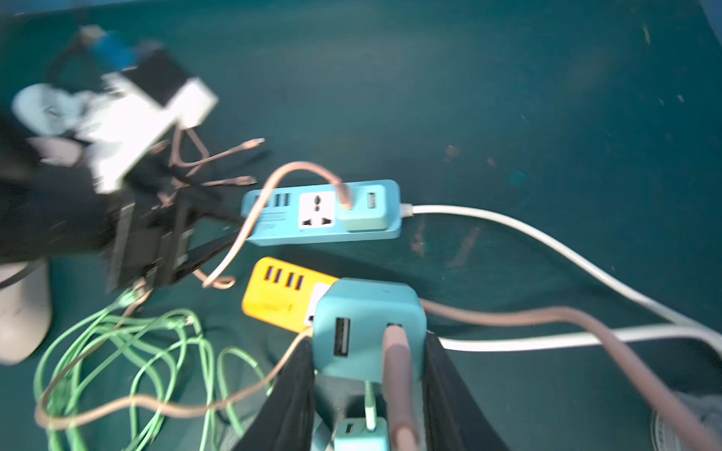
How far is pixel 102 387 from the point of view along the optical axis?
0.263 m

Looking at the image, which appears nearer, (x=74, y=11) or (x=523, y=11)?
(x=523, y=11)

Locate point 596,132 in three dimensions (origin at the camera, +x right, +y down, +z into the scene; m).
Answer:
(0.256, -0.095, 0.274)

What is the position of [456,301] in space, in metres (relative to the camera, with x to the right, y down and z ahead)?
(0.090, 0.066, 0.246)

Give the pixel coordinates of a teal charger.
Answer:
[366,309]

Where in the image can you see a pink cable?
(397, 375)

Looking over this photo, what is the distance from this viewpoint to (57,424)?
0.258 meters

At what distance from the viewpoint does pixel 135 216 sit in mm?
164

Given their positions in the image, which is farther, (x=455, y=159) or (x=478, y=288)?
(x=455, y=159)

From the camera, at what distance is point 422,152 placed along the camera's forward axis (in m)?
0.290

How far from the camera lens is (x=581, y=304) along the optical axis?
234 mm

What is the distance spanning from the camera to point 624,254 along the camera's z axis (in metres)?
0.242

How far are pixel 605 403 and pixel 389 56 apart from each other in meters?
0.397

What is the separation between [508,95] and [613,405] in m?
0.292

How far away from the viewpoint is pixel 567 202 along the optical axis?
0.259 metres

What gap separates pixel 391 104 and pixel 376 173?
0.295 feet

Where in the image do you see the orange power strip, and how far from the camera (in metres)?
(270, 301), 0.236 metres

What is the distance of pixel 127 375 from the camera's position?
0.263m

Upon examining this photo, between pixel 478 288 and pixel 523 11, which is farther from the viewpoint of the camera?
pixel 523 11

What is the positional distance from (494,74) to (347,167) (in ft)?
0.692
